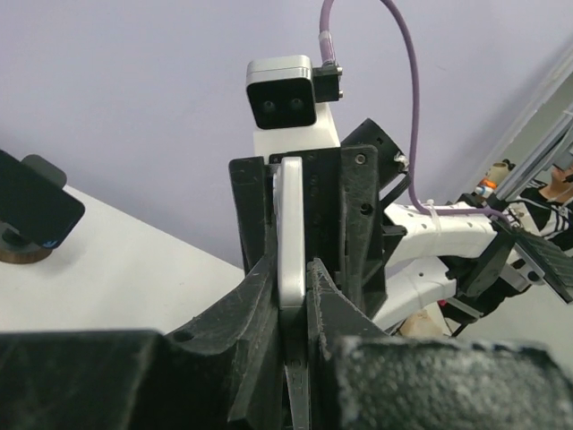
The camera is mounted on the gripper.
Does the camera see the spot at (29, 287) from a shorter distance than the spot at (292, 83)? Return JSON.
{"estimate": false}
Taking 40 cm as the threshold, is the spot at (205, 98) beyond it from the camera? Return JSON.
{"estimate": true}
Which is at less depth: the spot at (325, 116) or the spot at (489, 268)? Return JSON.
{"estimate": "spot at (325, 116)"}
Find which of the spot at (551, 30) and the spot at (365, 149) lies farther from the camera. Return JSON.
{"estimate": "spot at (551, 30)"}
